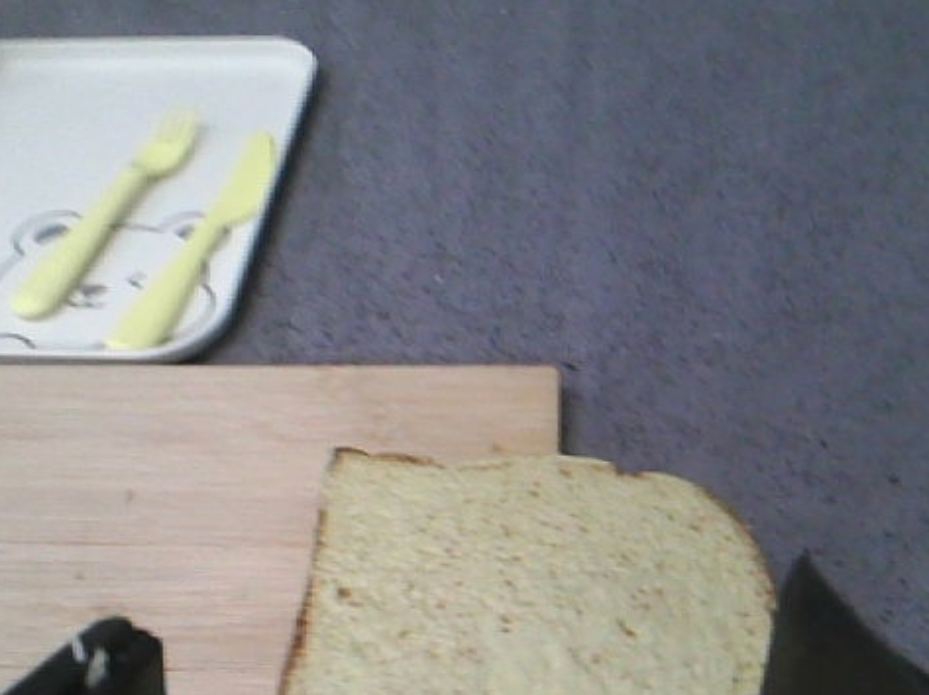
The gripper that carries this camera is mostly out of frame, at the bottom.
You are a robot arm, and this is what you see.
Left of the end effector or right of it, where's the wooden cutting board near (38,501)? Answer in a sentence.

For the wooden cutting board, it's left.

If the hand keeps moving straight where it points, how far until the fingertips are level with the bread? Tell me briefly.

14.5 centimetres from the fingertips.

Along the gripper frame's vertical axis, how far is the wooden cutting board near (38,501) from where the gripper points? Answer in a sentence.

Move 7.9 centimetres down.

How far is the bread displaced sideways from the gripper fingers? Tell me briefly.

About 2.3 centimetres right, I think.

